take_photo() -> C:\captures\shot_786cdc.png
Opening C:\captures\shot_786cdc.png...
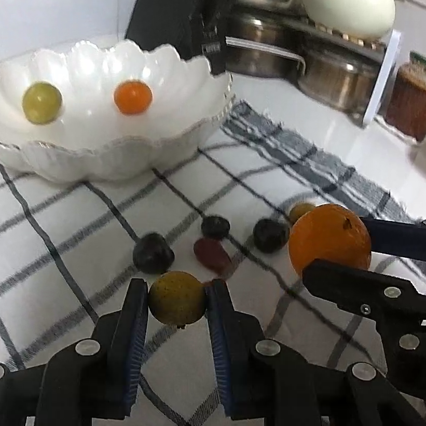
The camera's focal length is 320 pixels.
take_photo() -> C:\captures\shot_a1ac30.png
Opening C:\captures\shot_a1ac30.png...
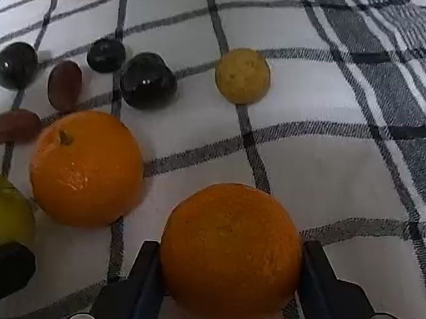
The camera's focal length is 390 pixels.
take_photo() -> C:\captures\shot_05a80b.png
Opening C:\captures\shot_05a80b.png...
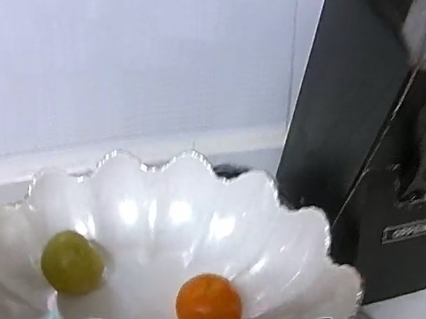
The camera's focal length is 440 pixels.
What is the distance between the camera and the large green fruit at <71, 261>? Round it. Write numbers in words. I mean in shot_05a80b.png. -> thirty centimetres
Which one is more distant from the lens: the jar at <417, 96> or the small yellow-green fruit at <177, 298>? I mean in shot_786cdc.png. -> the jar
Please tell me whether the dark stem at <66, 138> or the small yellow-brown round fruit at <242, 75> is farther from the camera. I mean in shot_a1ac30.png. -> the small yellow-brown round fruit
